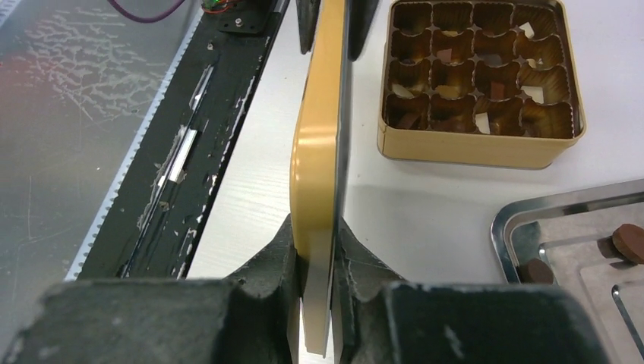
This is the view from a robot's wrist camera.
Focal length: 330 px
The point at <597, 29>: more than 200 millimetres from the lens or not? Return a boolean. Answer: True
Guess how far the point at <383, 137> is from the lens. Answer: The camera is 32.8 centimetres from the point at <383, 137>.
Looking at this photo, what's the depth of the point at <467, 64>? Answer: Looks like 33.2 centimetres.
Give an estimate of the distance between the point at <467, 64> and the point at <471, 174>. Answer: I get 11.3 centimetres.
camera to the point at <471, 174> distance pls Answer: Estimated at 33.9 centimetres.
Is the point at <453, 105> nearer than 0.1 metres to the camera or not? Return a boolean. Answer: False
